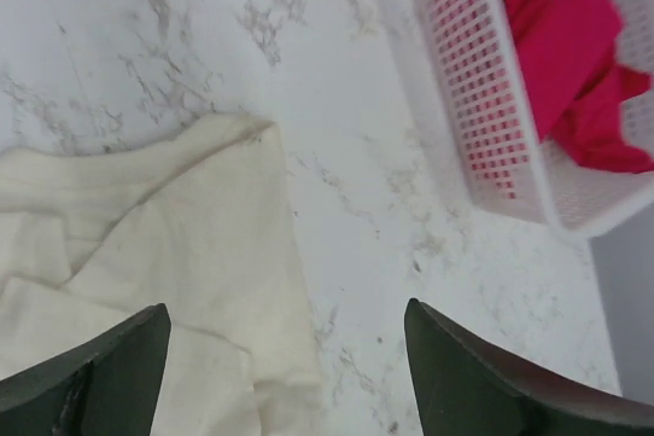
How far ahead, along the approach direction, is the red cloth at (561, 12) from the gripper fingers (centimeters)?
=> 35.0 cm
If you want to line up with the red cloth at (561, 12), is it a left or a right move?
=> right
